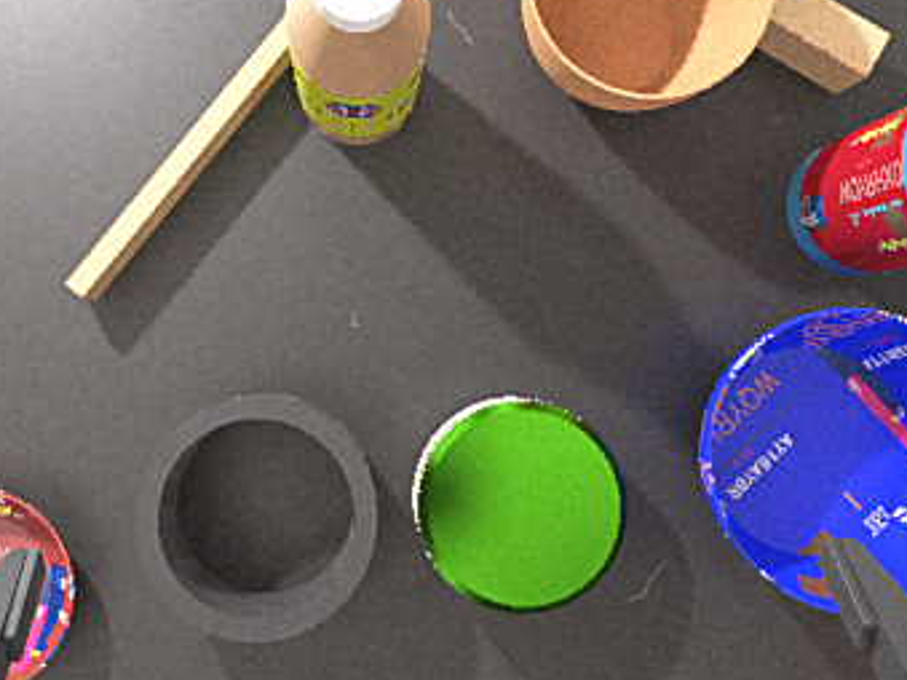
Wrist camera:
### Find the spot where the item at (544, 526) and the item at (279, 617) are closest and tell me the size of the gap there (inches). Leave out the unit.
0.6

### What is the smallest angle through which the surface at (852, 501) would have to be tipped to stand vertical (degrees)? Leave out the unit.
90

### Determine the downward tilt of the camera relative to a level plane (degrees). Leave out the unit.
85

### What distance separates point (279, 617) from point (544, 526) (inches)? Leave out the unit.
4.3

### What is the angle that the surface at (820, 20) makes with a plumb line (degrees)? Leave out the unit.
90

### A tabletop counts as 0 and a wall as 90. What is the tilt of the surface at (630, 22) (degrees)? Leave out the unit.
0

